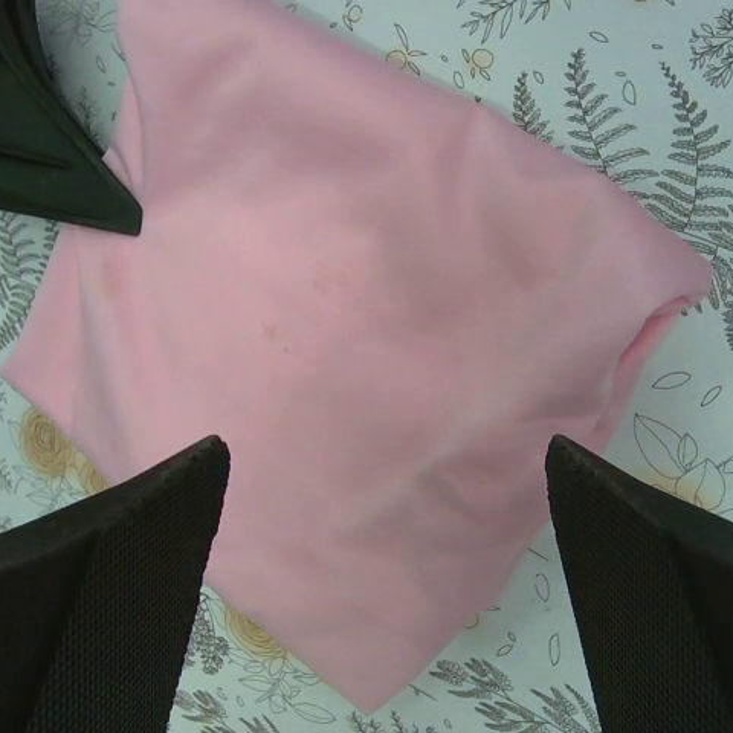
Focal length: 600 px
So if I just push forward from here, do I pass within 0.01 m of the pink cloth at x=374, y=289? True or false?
False.
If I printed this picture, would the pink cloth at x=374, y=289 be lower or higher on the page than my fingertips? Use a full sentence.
In the picture, the pink cloth at x=374, y=289 appears higher than the fingertips.
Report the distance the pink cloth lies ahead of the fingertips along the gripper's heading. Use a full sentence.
The gripper's remaining advance to be level with the pink cloth is 0.089 m.
